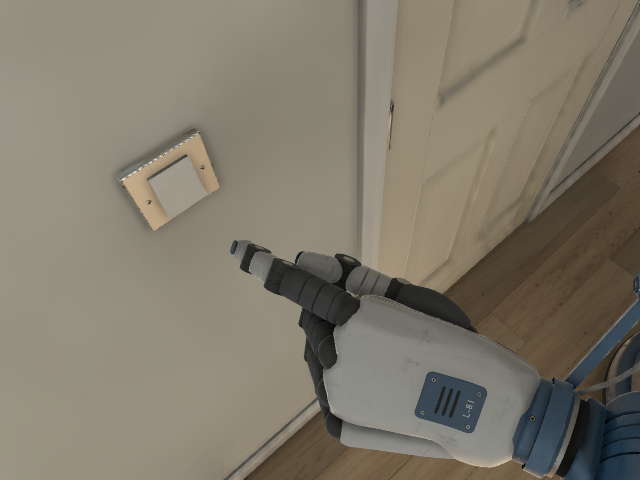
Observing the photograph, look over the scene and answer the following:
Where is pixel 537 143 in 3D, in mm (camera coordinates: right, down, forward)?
(570, -253, 1290)

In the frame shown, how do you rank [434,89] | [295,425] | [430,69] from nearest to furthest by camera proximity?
[430,69] → [434,89] → [295,425]

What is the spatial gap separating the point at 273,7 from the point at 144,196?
208 mm

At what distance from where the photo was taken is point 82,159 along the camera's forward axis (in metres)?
0.405

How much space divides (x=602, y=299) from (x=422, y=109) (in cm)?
127.0

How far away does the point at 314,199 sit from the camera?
69.7cm

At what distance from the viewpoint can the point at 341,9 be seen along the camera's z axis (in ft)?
1.613

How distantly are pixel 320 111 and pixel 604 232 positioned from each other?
1.596m

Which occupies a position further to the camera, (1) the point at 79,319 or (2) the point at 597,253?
(2) the point at 597,253

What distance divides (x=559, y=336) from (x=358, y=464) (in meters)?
0.764

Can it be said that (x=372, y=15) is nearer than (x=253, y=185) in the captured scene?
Yes

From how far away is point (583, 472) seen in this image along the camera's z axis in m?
0.296

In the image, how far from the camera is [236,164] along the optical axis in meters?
0.537

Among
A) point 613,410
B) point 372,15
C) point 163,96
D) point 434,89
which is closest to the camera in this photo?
point 613,410

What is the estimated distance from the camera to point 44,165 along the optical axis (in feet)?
1.265

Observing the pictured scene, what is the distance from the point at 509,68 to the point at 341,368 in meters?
0.727

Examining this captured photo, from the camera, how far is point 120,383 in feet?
2.194

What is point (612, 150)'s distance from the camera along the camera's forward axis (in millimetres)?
1983

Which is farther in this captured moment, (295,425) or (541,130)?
(295,425)

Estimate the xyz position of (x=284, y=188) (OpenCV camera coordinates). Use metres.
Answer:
(-0.045, -0.066, 0.629)

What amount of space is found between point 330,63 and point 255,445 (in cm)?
111.2

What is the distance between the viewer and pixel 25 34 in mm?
317

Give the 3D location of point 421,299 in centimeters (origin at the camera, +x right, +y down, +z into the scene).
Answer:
(7.5, 4.4, 36.3)
